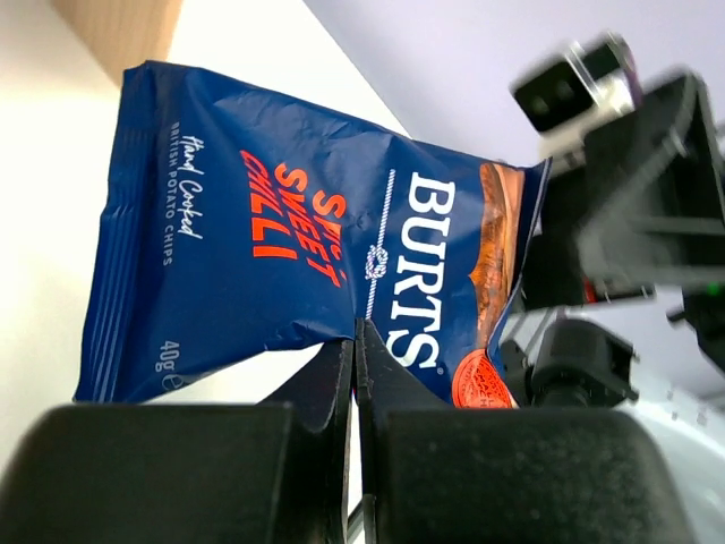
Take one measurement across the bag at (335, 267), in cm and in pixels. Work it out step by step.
Actual size ≈ 14.7 cm
Edge pixels: (100, 228), (510, 296)
Size in the image = sqrt((510 - 100)^2 + (296 - 228)^2) = 416 px
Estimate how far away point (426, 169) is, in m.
0.178
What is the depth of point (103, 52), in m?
0.398
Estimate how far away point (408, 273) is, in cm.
16.3
